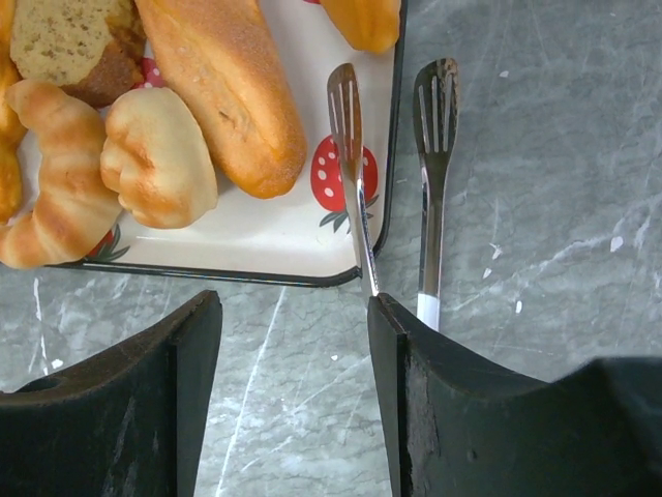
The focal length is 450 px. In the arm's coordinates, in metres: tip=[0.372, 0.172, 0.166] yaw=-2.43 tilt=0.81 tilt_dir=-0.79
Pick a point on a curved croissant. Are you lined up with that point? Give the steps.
Curved croissant: pixel (58, 232)
Going straight down, the gripper lands at: (321, 260)
Offset right in the image ≈ -0.156 m
Offset up in the image ≈ 0.020 m
Image right, in the arm's axes = (cos(yaw), sin(yaw)) = (cos(-2.43), sin(-2.43)) = (-0.757, -0.653)
Image up, in the arm's axes = (-sin(yaw), cos(yaw)) = (0.653, -0.757)
Move = offset right × image right + offset up × image up = -0.156 × (-0.757, -0.653) + 0.020 × (0.653, -0.757) = (0.131, 0.087) m
Goal = tip + move = (0.372, 0.172) + (0.131, 0.087) = (0.503, 0.259) m
Distance to move = √(0.131² + 0.087²) = 0.157 m
Lined up (within 0.02 m)? 0.157 ≥ 0.02, so no
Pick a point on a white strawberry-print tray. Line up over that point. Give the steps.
White strawberry-print tray: pixel (275, 240)
Going straight down, the gripper lands at: (321, 260)
Offset right in the image ≈ -0.031 m
Offset up in the image ≈ 0.013 m
Image right, in the arm's axes = (cos(yaw), sin(yaw)) = (cos(-2.43), sin(-2.43)) = (-0.757, -0.653)
Image up, in the arm's axes = (-sin(yaw), cos(yaw)) = (0.653, -0.757)
Move = offset right × image right + offset up × image up = -0.031 × (-0.757, -0.653) + 0.013 × (0.653, -0.757) = (0.032, 0.010) m
Goal = tip + move = (0.372, 0.172) + (0.032, 0.010) = (0.404, 0.182) m
Distance to move = √(0.032² + 0.010²) = 0.034 m
Lined up before moving (within 0.02 m)? 0.034 ≥ 0.02, so no
